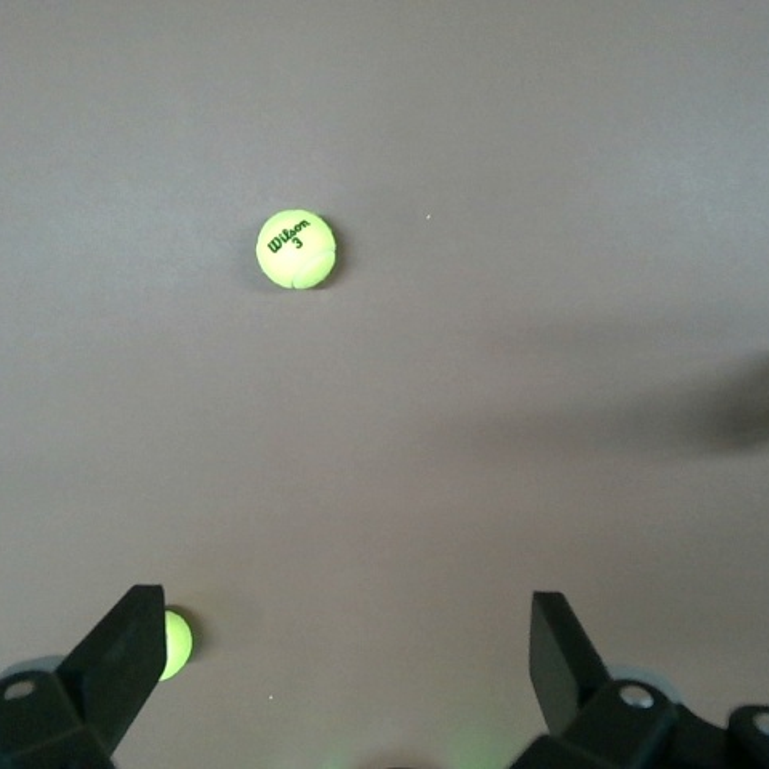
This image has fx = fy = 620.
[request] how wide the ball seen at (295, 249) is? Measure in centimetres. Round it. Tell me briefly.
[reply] About 7 centimetres across.
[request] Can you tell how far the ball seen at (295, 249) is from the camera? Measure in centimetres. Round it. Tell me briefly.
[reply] Maybe 52 centimetres.
